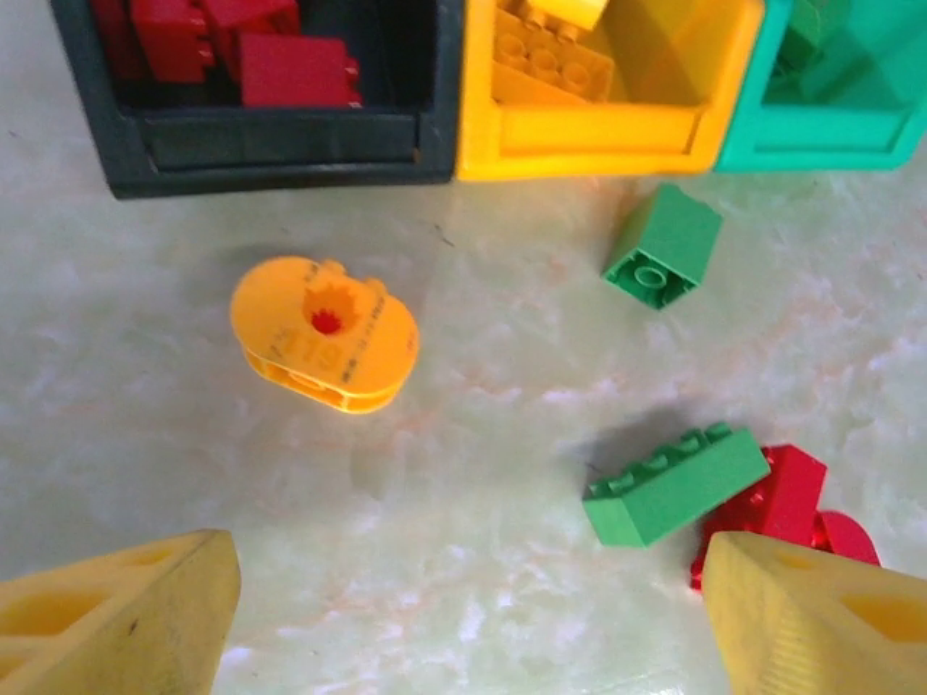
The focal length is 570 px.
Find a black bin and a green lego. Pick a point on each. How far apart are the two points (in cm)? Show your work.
Black bin: at (168, 138), depth ≈ 18.3 cm
Green lego: at (697, 474), depth ≈ 20.8 cm
Difference in the image plane ≈ 21.4 cm
Depth difference = 20.8 - 18.3 = 2.5 cm
Total distance = √(difference in the image plane² + depth difference²) = √(21.4² + 2.5²) = 21.5 cm
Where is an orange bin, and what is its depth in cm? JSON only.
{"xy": [674, 54], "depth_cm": 25.3}
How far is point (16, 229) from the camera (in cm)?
20.3
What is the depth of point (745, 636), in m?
0.084
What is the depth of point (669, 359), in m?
0.256
